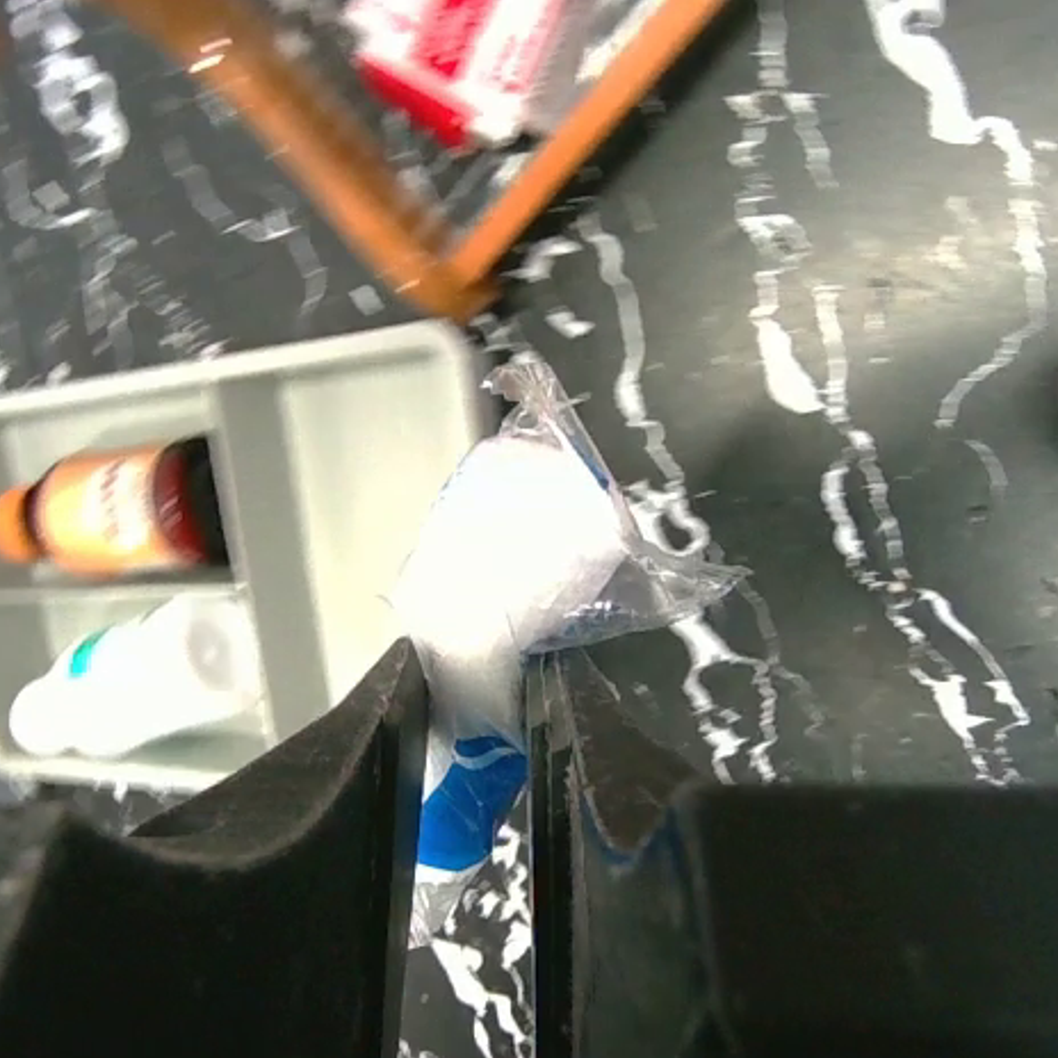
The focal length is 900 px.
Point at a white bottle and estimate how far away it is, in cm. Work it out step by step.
Pixel: (172, 671)
Opposite edges: (114, 625), (151, 743)
Span in the image = √((151 − 114)² + (743 − 625)²) = 124 px
Real span ≈ 4.3 cm
Distance = focal length × real span ÷ span in the image = 900 × 4.3 ÷ 124 = 31.2 cm
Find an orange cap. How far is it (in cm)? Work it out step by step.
Pixel: (10, 534)
Opposite edges: (4, 494), (18, 561)
Span in the image = √((18 − 4)² + (561 − 494)²) = 68 px
Real span ≈ 2.4 cm
Distance = focal length × real span ÷ span in the image = 900 × 2.4 ÷ 68 = 31.8 cm
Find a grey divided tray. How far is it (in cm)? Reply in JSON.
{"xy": [338, 436], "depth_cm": 29.8}
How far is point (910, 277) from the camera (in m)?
0.225
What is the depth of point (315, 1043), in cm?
6.9
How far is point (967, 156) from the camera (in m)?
0.215
